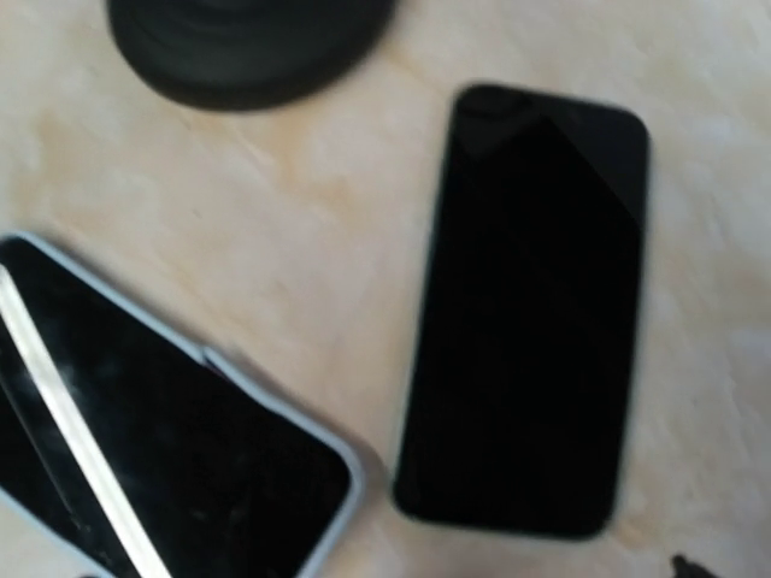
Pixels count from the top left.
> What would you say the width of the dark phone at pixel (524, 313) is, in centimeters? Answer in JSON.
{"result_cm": 6.9}
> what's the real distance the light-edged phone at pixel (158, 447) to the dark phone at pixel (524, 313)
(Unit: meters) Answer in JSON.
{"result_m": 0.119}
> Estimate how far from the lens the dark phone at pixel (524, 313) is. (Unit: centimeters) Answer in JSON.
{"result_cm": 18.8}
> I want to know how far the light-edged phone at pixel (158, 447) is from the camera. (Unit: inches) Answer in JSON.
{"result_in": 6.9}
